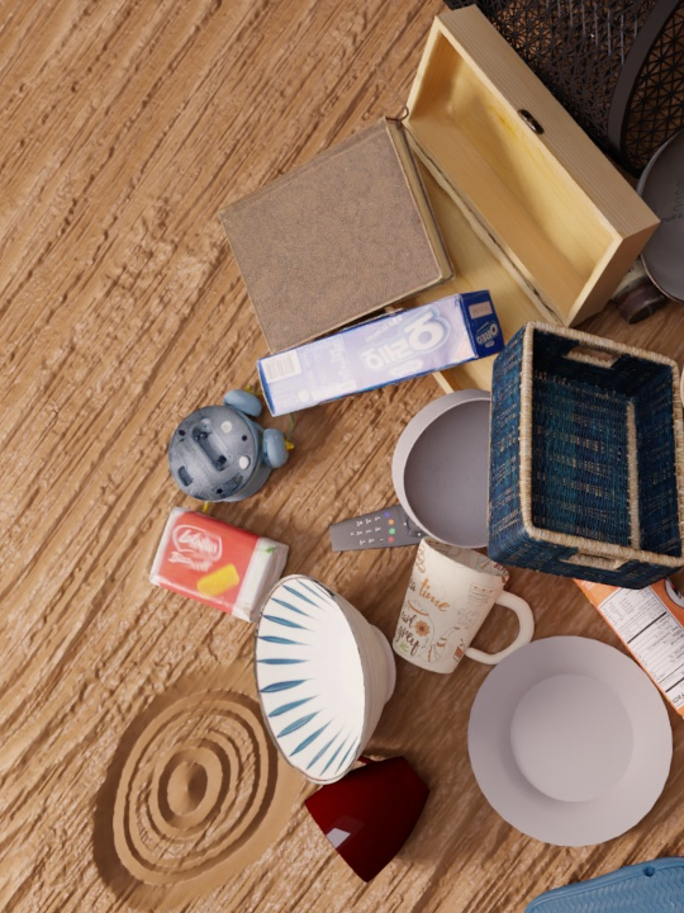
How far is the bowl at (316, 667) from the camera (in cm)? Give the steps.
Edges: (316, 580), (316, 784)
Physical size ~ 17.5 cm
Size in pixels = 784 - 580 = 204 px
Focal length ~ 1160 px
Distance = focal length * physical size / size in pixels = 1160 * 17.5 / 204 = 99.5 cm
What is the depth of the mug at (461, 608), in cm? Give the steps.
Edges: (404, 595), (533, 631)
Physical size ~ 11.6 cm
Size in pixels = sqrt((533 - 404)**2 + (631 - 595)**2) = 134 px
Distance = focal length * physical size / size in pixels = 1160 * 11.6 / 134 = 100.4 cm
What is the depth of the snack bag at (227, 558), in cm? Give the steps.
Edges: (161, 536), (278, 580)
Physical size ~ 11.6 cm
Size in pixels = sqrt((278 - 161)**2 + (580 - 536)**2) = 125 px
Distance = focal length * physical size / size in pixels = 1160 * 11.6 / 125 = 107.6 cm
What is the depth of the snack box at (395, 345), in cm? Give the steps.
Edges: (263, 390), (499, 318)
Physical size ~ 21.4 cm
Size in pixels = sqrt((499 - 263)**2 + (390 - 318)**2) = 247 px
Distance = focal length * physical size / size in pixels = 1160 * 21.4 / 247 = 100.5 cm
